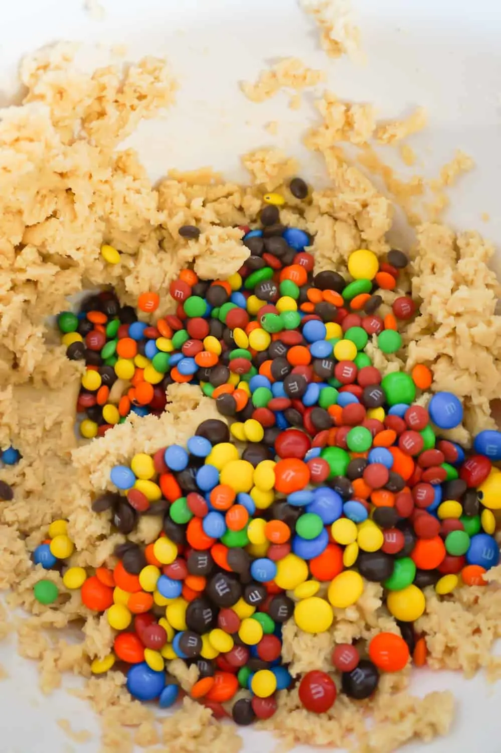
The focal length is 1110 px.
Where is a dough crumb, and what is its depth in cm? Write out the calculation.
Position in the image: (282, 79)
Edge pixels: (242, 90), (323, 71)
Size in the image = √((323 − 242)² + (90 − 71)²) = 83 px
Real size ≈ 3.6 cm
Depth = focal length × real size ÷ size in the image = 1110 × 3.6 ÷ 83 = 48.1 cm
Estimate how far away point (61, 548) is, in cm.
45.7
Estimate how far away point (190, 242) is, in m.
0.51
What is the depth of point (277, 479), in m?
0.45
